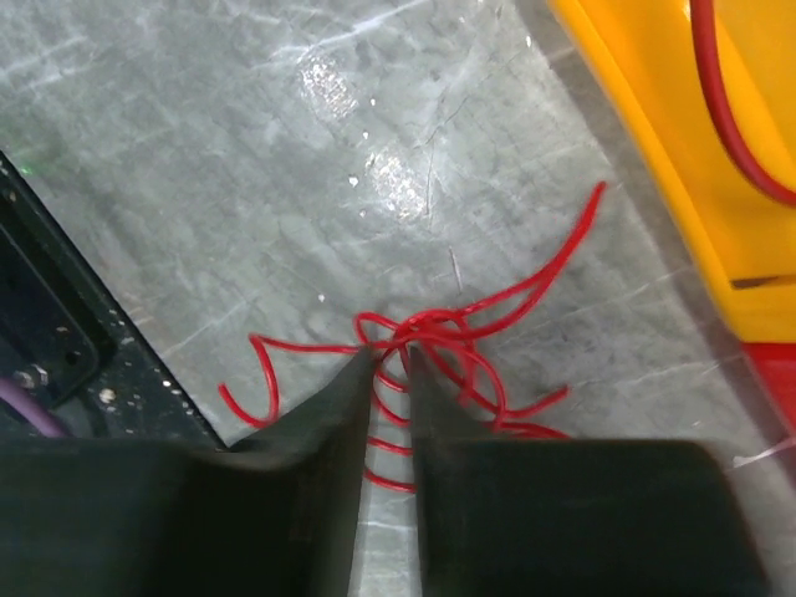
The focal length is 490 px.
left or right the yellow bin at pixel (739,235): Right.
